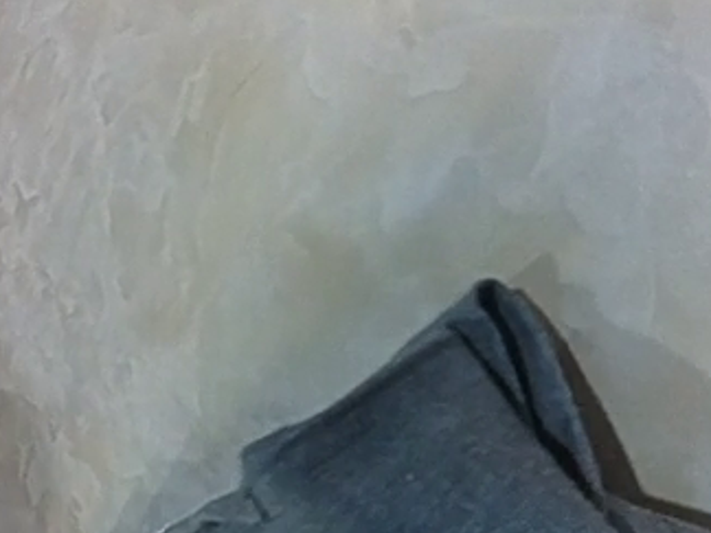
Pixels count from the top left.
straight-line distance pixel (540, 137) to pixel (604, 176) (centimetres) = 1.4
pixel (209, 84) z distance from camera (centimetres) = 18.3
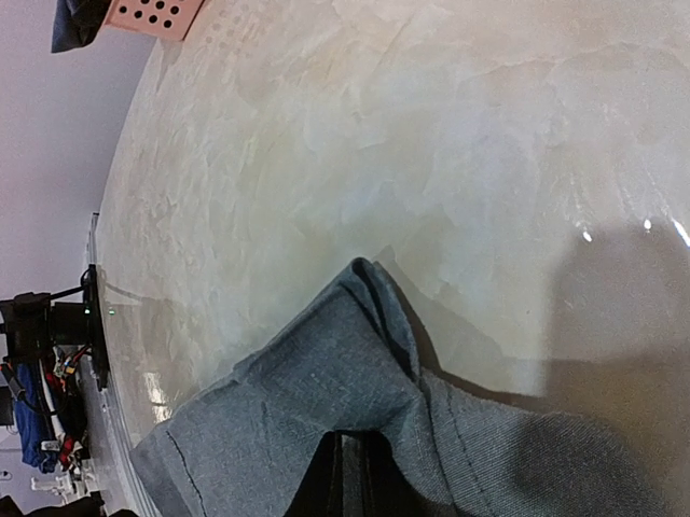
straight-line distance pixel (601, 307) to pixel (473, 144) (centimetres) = 5.2
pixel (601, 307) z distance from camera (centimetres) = 6.7
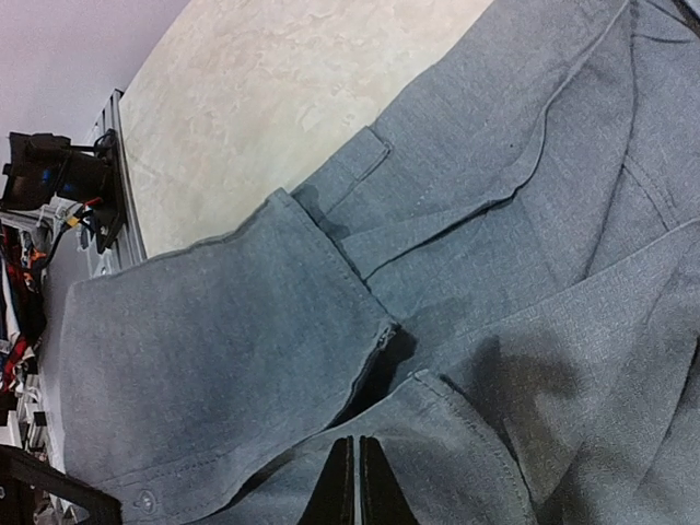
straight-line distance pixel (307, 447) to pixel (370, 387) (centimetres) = 4.2
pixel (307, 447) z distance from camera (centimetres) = 16.1
